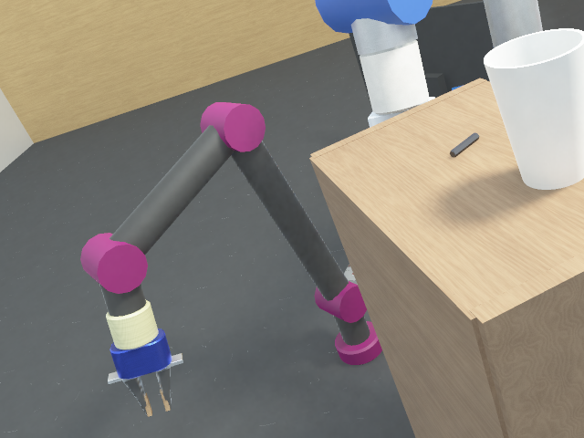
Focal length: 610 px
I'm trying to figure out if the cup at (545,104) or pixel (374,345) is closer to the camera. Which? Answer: cup at (545,104)
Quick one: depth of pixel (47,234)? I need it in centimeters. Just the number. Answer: 232.8
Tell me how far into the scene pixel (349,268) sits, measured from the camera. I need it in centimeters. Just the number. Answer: 135.9
